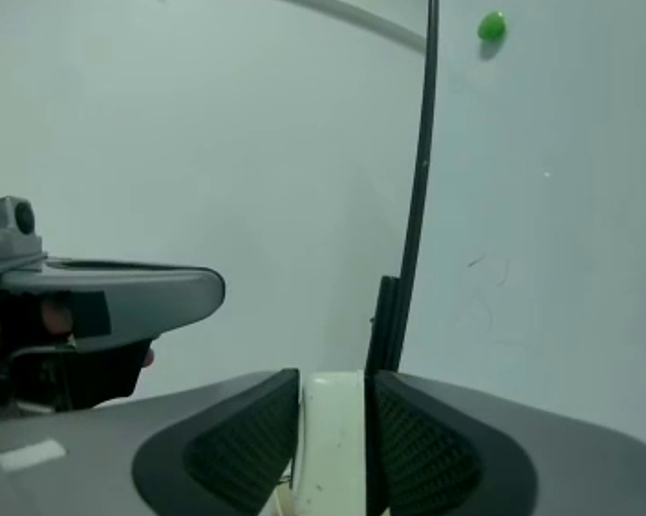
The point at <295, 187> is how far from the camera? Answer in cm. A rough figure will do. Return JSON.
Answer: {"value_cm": 83}
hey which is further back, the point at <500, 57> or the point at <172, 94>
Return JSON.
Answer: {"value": "point at <172, 94>"}
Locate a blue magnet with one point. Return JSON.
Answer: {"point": null}
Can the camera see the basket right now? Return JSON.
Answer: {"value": false}
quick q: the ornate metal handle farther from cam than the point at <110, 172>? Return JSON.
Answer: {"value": null}
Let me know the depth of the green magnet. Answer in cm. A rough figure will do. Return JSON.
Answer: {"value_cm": 16}
